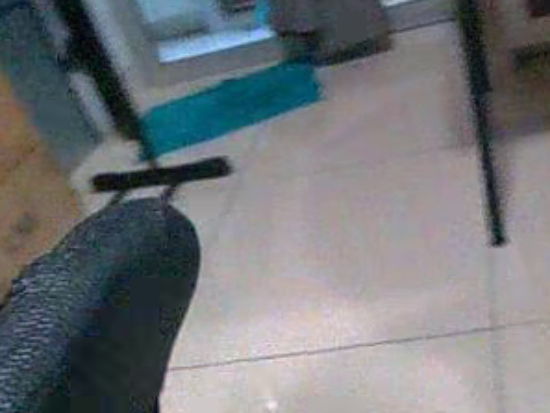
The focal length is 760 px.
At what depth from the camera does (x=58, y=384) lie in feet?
0.220

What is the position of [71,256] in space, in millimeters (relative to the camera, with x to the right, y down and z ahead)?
(-20, 5, 78)

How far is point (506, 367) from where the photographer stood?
98.5 cm

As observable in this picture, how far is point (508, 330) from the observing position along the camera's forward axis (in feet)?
3.390

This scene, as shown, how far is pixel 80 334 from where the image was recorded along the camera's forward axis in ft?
0.230

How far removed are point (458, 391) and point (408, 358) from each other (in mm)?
96

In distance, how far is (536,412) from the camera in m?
0.916

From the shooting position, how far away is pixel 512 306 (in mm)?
1066

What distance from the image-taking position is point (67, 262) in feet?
0.253

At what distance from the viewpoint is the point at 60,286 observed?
0.073 m

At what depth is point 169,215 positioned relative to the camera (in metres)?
0.101

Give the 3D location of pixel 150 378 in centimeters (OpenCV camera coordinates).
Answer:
(-1.3, 1.8, 8.3)

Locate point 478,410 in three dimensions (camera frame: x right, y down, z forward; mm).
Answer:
(262, 262, 948)
